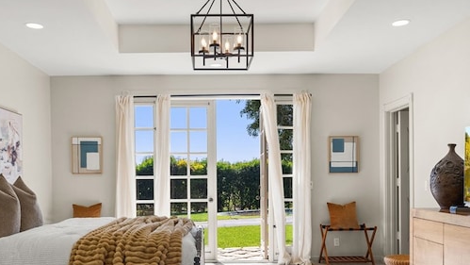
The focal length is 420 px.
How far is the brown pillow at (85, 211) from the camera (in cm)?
541.8
